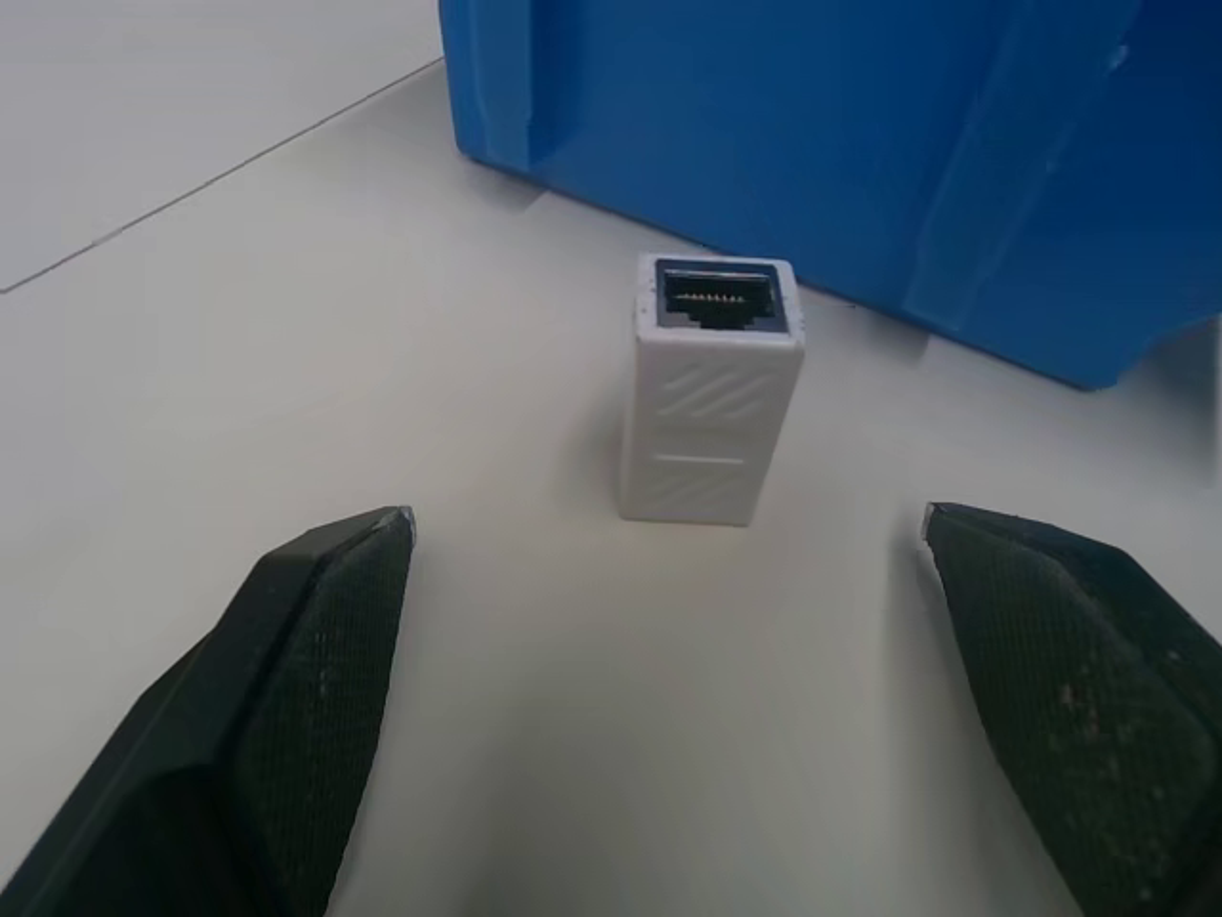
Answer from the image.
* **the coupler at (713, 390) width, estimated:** 0.8 inches
